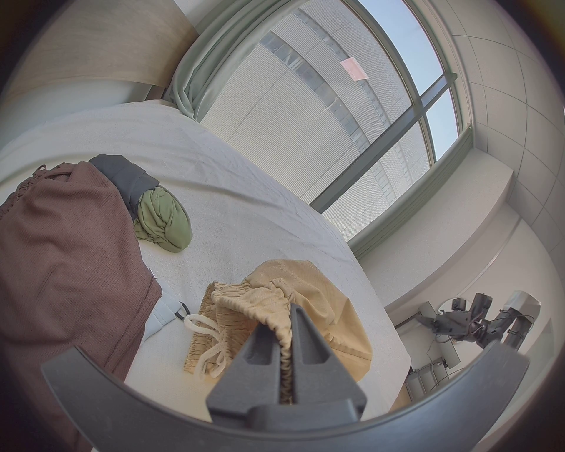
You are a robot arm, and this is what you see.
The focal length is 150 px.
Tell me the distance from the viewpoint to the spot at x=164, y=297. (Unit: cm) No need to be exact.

About 17 cm

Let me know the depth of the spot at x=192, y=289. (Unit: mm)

About 218 mm

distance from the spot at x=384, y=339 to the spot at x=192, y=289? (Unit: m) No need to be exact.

About 0.89 m

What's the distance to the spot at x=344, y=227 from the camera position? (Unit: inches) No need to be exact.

About 70 in

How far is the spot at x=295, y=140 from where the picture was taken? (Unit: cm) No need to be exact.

About 117 cm

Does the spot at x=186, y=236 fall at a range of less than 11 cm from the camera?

No

